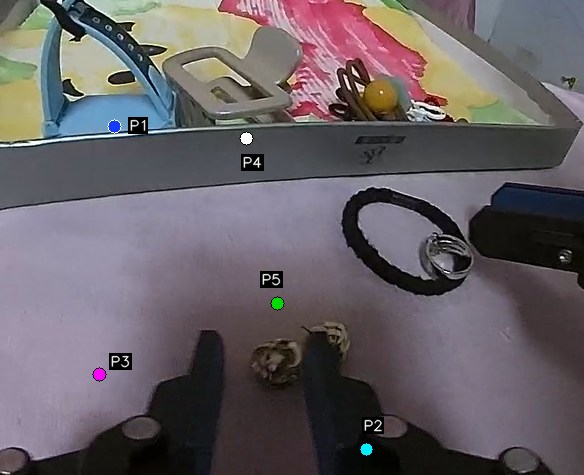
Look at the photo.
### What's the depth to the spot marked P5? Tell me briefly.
Depth: 14.3 centimetres.

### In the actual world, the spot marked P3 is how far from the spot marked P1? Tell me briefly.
They're about 9.5 centimetres apart.

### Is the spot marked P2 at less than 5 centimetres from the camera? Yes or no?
no

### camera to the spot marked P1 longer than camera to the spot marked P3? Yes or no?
yes

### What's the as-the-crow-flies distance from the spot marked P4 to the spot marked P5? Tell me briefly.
5.9 centimetres

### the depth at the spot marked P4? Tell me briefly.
Close to 15.3 centimetres.

